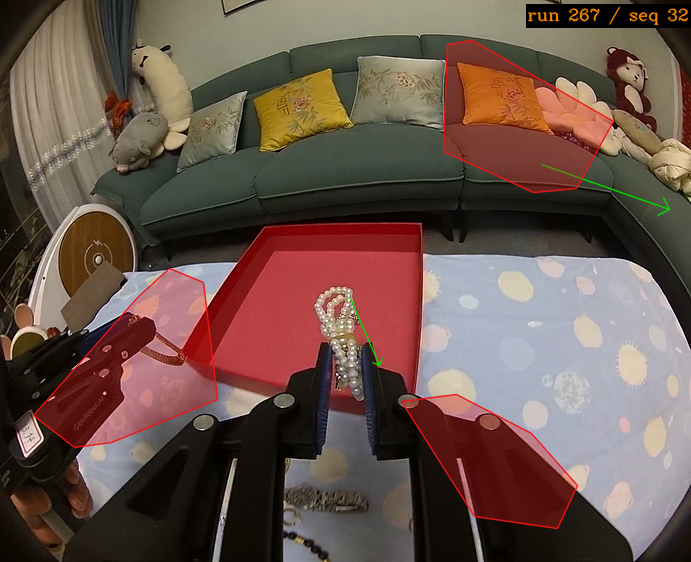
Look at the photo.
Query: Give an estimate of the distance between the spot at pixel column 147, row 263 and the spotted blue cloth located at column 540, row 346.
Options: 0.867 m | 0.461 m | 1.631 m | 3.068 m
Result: 1.631 m
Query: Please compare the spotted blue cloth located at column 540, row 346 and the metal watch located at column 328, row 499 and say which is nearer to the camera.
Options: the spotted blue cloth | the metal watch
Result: the metal watch
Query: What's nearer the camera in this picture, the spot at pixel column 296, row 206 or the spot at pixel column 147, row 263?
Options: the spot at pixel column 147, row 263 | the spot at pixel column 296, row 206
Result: the spot at pixel column 296, row 206
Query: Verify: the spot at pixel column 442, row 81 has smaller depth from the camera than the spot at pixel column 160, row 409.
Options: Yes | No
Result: No
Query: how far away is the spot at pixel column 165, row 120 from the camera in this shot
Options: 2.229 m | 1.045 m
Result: 1.045 m
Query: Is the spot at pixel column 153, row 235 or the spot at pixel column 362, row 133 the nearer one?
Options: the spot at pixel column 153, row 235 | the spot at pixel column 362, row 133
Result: the spot at pixel column 362, row 133
